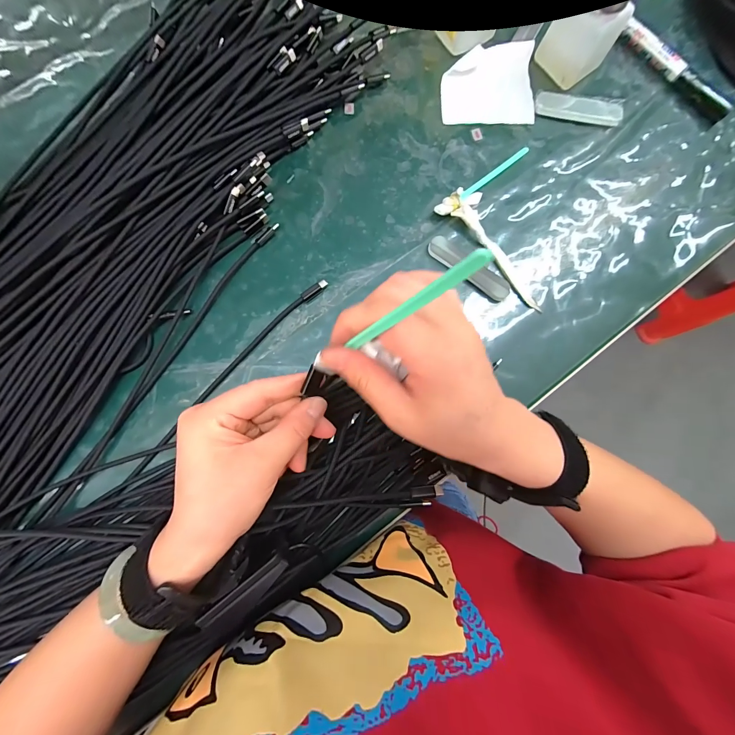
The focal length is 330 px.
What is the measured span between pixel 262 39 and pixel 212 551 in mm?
420

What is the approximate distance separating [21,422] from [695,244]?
0.630 metres

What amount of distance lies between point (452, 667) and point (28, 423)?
0.345 m

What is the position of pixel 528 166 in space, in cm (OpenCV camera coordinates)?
(16.0, -20.0, 32.4)

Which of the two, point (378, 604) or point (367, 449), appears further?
point (367, 449)

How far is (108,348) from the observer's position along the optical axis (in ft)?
0.895

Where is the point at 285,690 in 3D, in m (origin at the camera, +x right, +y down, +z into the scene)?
(-0.042, 0.166, 0.167)

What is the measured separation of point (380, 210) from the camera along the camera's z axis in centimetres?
31.3

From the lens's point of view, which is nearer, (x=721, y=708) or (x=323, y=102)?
(x=721, y=708)

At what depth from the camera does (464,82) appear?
0.332 metres

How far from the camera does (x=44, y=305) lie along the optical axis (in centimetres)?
25.8

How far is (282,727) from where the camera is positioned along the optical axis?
15.6 centimetres

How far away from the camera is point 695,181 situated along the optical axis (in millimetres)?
340

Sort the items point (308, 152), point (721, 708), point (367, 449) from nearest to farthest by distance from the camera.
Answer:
point (721, 708) → point (367, 449) → point (308, 152)

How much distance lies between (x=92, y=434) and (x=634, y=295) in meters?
0.506

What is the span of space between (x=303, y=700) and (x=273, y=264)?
0.988ft

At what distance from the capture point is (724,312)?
953mm

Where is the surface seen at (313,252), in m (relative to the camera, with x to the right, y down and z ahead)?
(-0.051, -0.108, 0.305)

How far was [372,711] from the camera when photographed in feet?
0.518

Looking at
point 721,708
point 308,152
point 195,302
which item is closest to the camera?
point 721,708

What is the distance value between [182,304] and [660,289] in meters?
0.448

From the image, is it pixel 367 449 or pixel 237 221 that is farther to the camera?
pixel 237 221

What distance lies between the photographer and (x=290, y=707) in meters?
0.161
